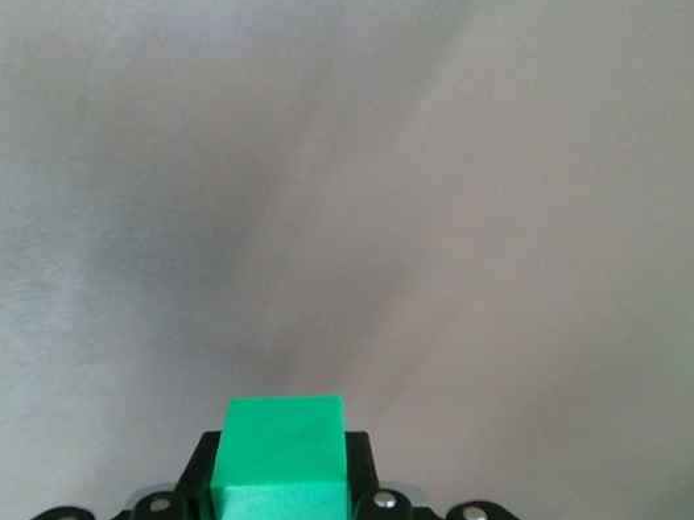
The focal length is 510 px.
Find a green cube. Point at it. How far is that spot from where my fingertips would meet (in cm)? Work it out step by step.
Where the fingertips would meet: at (284, 457), depth ~ 16.4 cm
Green cube: at (279, 486), depth ~ 12.3 cm
Ahead = object depth - fingertip depth = 12.3 - 16.4 = -4.1 cm
Right of the fingertips ~ 0.1 cm
Down from the fingertips ~ -0.8 cm
Total distance = sqrt(ahead**2 + right**2 + down**2) = sqrt((-4.1)**2 + 0.1**2 + (-0.8)**2) = 4.2 cm
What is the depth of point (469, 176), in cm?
27.2
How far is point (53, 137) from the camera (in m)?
0.221
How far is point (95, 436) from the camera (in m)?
0.310
